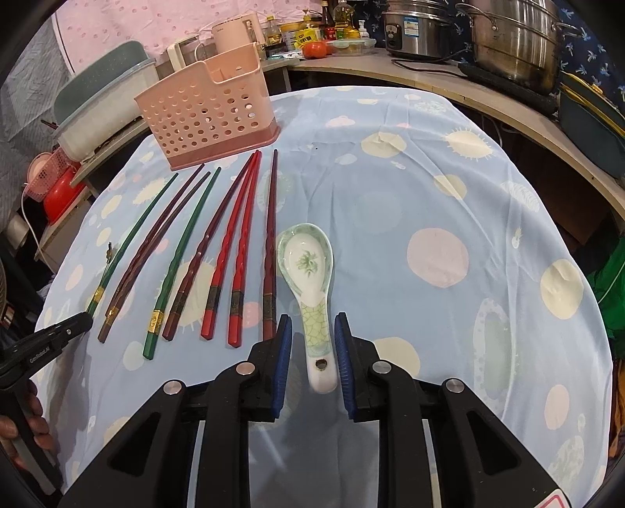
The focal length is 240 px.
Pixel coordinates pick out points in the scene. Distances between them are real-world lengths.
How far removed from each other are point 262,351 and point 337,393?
0.188 ft

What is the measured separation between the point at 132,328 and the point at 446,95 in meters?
0.593

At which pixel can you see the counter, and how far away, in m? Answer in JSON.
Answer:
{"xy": [429, 84], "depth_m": 0.354}

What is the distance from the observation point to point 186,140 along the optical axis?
0.284m

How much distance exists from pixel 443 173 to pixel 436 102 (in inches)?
8.77

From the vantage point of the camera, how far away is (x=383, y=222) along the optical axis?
18.2 cm

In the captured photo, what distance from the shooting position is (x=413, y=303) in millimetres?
142

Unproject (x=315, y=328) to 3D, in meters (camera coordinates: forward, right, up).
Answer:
(0.139, 0.000, -0.038)

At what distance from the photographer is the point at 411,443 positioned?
0.147 ft

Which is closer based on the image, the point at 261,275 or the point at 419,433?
the point at 419,433

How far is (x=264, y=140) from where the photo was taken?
29.6cm

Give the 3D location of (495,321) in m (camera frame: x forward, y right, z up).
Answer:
(0.120, 0.115, -0.037)

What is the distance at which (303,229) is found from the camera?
0.182 meters

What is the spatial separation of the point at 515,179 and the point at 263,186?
10.77 inches

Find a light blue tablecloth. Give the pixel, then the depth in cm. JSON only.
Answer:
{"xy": [390, 188], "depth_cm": 20.0}

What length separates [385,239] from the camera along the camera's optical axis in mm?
173

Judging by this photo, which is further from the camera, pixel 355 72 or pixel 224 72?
pixel 355 72

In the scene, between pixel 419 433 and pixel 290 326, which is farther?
pixel 290 326

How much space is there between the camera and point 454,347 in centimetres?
11.9

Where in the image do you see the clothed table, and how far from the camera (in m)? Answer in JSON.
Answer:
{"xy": [429, 188], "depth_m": 0.191}
